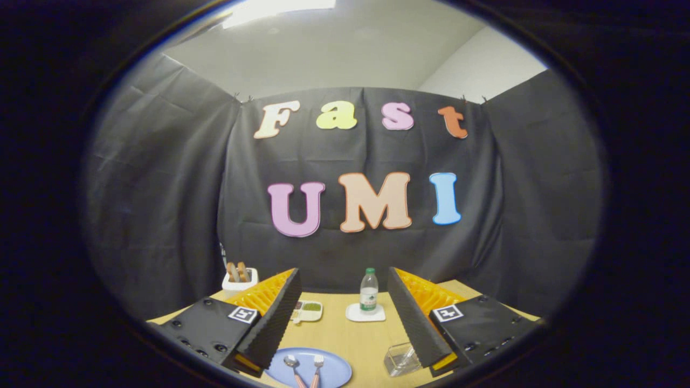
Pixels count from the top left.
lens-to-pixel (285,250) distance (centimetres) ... 81.2
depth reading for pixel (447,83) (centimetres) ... 131.0
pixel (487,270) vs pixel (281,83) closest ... pixel (487,270)
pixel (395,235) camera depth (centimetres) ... 79.2
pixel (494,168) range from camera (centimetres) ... 77.0
